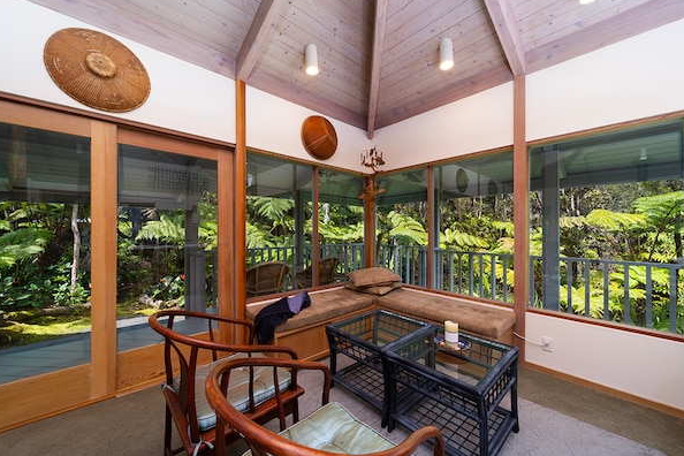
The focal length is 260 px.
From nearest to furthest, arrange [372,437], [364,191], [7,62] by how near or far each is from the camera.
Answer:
[372,437]
[7,62]
[364,191]

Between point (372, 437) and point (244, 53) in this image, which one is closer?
point (372, 437)

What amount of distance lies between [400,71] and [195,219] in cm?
281

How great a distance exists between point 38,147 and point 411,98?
3539mm

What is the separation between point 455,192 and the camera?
345 cm

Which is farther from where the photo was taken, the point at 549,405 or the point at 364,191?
the point at 364,191

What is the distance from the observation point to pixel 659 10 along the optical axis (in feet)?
6.18

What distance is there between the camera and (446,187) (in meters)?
3.46

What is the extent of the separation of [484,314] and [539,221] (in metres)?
1.15

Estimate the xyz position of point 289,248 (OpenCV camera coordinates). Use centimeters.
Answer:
(-64, 25, 318)

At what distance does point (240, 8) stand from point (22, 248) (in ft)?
8.05

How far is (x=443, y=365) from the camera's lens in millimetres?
1846

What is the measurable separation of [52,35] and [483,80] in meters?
3.59

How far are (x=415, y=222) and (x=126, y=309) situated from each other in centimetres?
332

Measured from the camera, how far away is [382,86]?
3378 mm

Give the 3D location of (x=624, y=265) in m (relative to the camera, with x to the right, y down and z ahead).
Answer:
(2.75, 0.36, 2.48)

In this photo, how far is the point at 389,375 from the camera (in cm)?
166

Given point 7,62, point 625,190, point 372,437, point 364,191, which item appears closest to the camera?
point 372,437

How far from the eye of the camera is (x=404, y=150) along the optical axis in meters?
3.55

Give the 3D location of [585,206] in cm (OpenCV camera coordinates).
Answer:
(239, -21, 252)

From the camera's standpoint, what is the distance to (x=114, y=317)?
2.04m

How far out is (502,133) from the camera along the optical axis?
2669 mm

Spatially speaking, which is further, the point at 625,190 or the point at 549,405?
the point at 625,190
